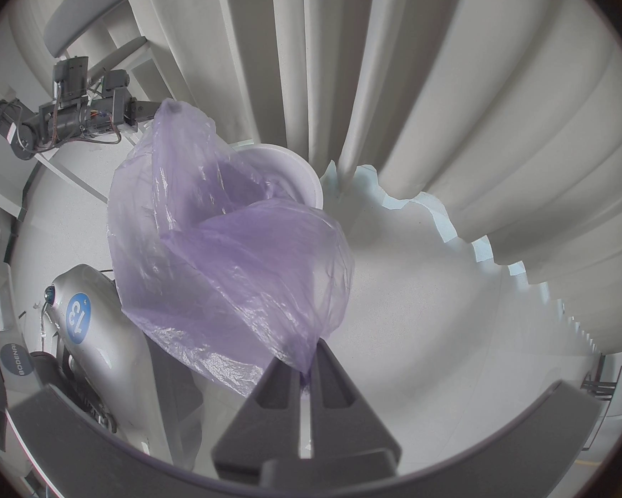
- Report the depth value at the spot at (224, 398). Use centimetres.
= 36
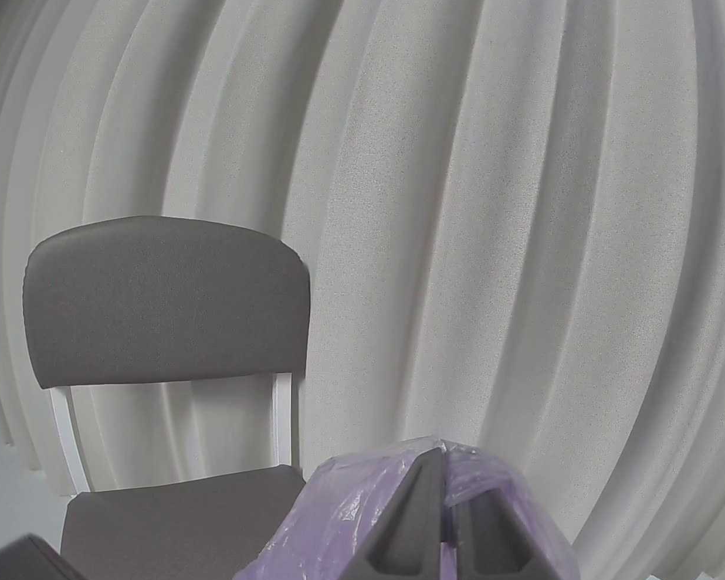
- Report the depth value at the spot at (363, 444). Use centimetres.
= 45
